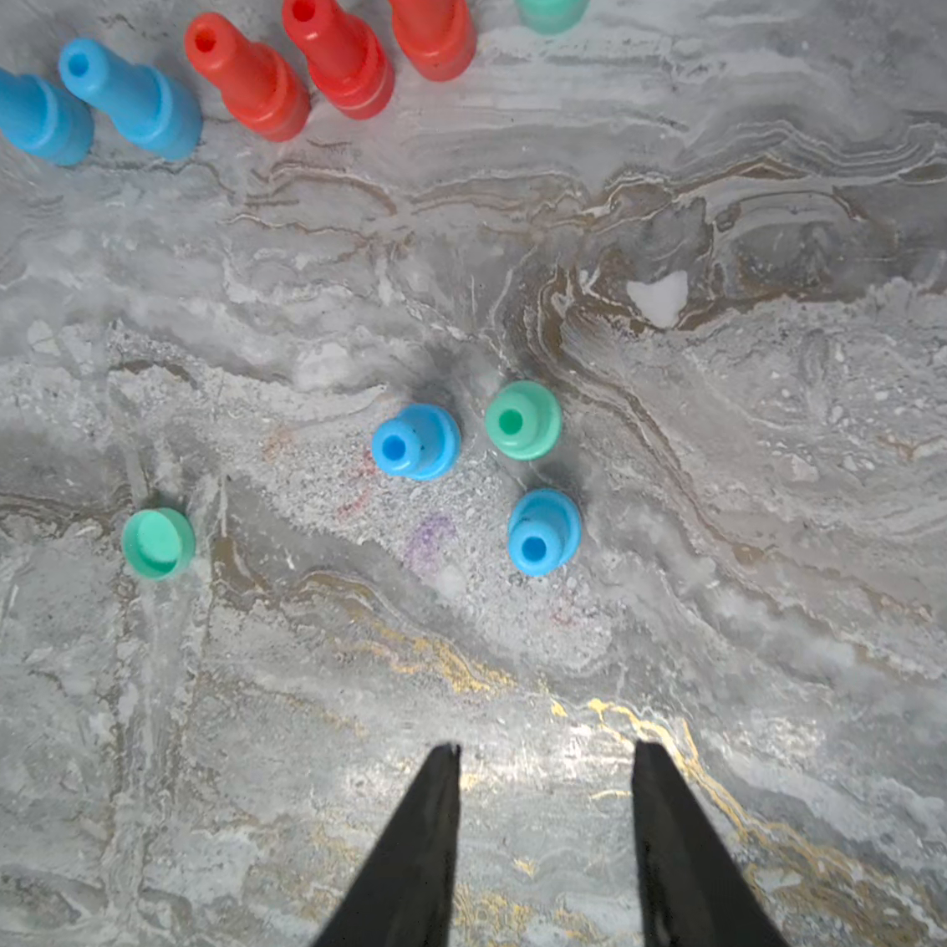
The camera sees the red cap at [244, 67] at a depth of 18 centimetres.
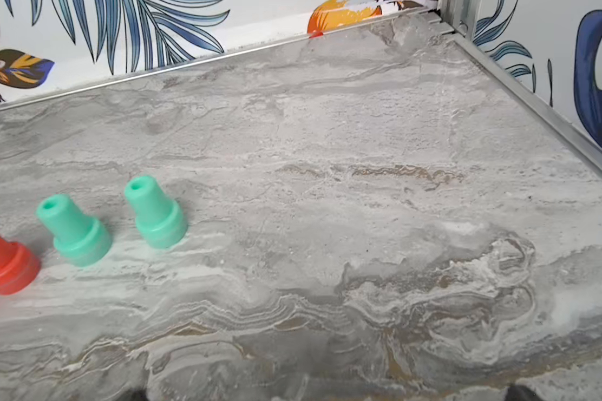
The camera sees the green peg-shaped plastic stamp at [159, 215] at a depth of 21 centimetres.
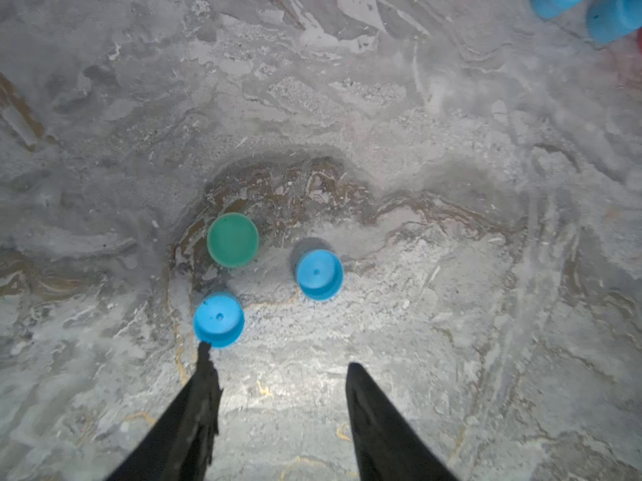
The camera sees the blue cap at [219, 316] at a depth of 14 centimetres.
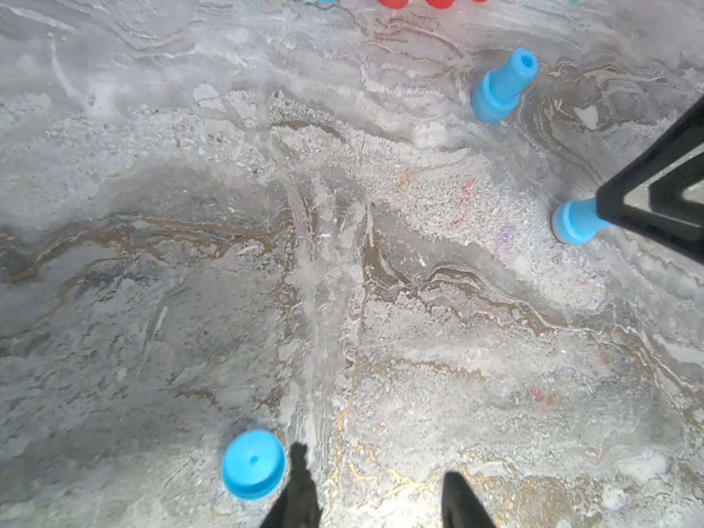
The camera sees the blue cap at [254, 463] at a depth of 16 centimetres.
